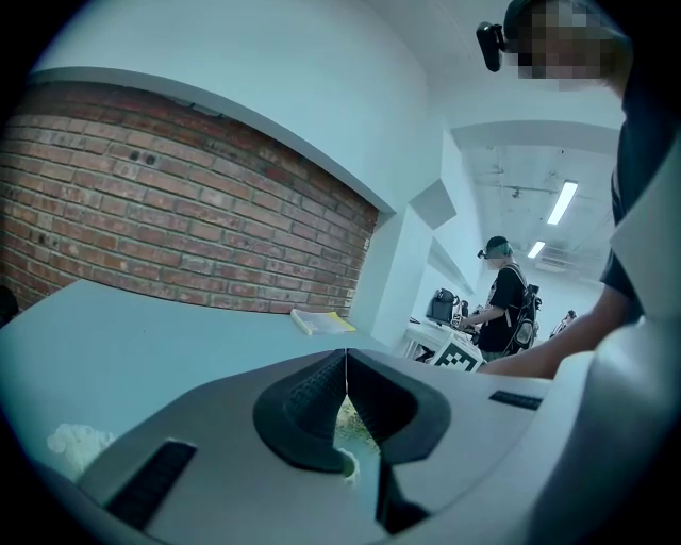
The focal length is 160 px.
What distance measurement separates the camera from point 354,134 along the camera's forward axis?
57.2cm

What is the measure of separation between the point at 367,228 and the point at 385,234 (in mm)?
113

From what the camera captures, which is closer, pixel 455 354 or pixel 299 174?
pixel 455 354

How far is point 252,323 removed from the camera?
0.520m

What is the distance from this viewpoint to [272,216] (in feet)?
1.914

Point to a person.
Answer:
[500,310]

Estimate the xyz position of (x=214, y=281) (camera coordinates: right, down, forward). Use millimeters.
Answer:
(-465, 40, 491)

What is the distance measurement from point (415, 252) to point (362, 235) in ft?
1.148

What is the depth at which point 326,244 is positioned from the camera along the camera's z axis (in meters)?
0.767

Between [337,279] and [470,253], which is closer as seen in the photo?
[337,279]

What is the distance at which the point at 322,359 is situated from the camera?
93mm

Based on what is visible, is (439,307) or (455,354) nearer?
(455,354)

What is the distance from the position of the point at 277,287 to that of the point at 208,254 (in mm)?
298

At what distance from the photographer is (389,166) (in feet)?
2.434

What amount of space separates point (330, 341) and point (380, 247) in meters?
0.567

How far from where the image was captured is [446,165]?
72.1 cm

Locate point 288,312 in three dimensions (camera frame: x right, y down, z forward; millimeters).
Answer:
(-250, 194, 710)

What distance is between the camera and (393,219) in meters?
0.860
